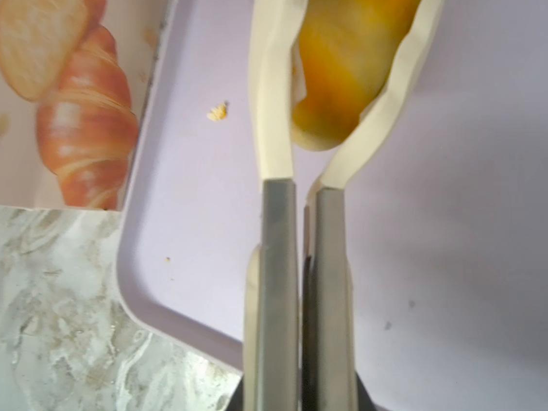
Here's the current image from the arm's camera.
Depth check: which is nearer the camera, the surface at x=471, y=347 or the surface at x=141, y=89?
the surface at x=471, y=347

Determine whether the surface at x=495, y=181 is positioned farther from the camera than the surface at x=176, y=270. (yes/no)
no

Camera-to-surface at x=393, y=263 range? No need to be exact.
roughly 0.15 metres

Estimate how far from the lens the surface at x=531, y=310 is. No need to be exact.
roughly 0.13 metres

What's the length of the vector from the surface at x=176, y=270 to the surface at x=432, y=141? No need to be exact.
roughly 0.16 metres

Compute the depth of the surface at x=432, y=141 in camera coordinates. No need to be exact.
roughly 0.15 metres

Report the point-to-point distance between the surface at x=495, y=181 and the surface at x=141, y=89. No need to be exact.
roughly 0.21 metres

